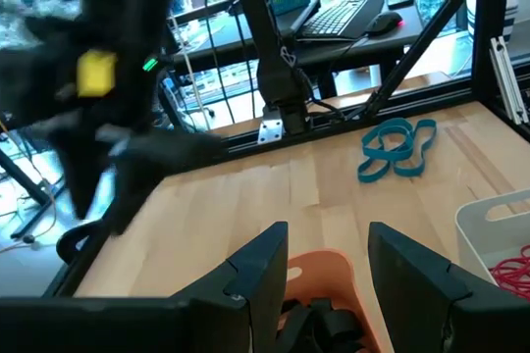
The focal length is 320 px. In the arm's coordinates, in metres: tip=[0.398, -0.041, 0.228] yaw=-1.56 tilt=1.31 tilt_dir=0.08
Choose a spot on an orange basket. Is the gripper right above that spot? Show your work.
Orange basket: at (324, 280)
Where the gripper would land: below the image
Gap right in the image ~ -0.038 m
Gap up in the image ~ 0.123 m
Image right, in the arm's axes = (cos(yaw), sin(yaw)) = (cos(-1.56), sin(-1.56)) = (0.011, -1.000)
Image up, in the arm's axes = (-sin(yaw), cos(yaw)) = (1.000, 0.011)
Move = gap right * image right + gap up * image up = -0.038 * (0.011, -1.000) + 0.123 * (1.000, 0.011) = (0.123, 0.039) m
Target = tip + move = (0.398, -0.041) + (0.123, 0.039) = (0.521, -0.002) m
Distance to move = sqrt(0.123**2 + 0.039**2) = 0.129 m
Lined up (within 0.02 m)? 0.129 >= 0.02, so no
